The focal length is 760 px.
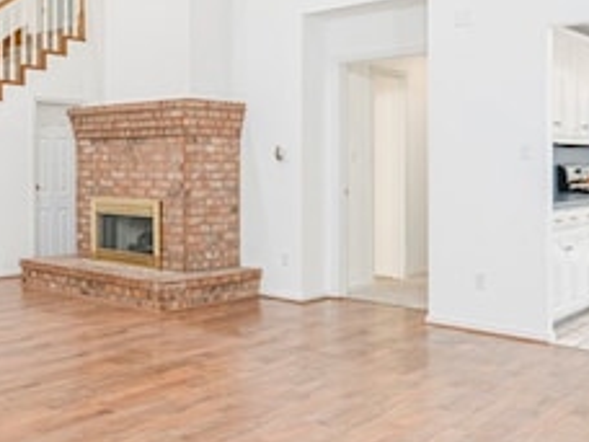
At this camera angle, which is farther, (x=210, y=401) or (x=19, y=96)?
(x=19, y=96)

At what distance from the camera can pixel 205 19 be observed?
673cm

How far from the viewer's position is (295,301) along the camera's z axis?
22.2 feet

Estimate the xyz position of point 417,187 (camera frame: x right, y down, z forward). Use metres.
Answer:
(1.24, -0.40, 8.64)

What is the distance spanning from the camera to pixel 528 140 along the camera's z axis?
218 inches

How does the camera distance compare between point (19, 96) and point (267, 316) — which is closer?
point (267, 316)

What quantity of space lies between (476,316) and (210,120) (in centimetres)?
264

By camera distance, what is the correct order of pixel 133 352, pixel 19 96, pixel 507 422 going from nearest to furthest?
pixel 507 422
pixel 133 352
pixel 19 96

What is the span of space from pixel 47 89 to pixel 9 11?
1536 mm

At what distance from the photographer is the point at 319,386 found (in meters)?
4.23

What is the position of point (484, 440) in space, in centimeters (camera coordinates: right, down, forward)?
(77, 93, 359)

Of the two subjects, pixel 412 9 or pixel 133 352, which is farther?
pixel 412 9

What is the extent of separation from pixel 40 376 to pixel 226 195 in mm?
3046

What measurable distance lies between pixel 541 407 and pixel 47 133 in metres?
5.65

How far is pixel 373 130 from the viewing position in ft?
25.3

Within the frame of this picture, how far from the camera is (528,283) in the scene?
5596 mm

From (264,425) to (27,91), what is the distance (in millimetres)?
5170

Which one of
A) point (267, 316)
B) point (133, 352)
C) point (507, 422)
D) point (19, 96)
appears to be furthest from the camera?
point (19, 96)

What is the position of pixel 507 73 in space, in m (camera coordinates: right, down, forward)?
(1.41, -1.04, 5.56)

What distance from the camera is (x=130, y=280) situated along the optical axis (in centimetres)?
622

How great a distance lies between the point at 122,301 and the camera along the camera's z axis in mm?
6334

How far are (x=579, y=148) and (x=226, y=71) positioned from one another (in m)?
3.61

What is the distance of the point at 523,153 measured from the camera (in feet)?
18.3
